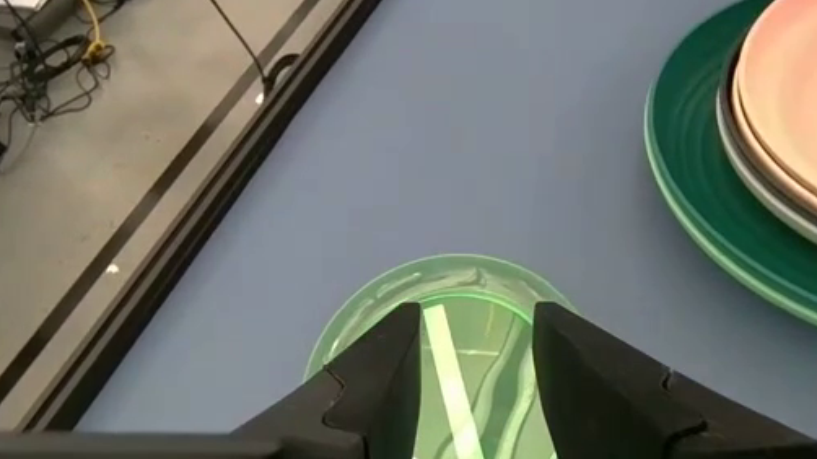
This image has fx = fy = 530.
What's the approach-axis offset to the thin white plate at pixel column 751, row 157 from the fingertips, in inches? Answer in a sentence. Moving straight along its axis, the tool tip reaches the level of the thin white plate at pixel column 751, row 157 after 5.7 in.
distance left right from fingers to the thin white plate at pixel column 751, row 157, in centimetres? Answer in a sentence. The side-to-side move that centers the gripper on the thin white plate at pixel column 751, row 157 is 13.9 cm right.
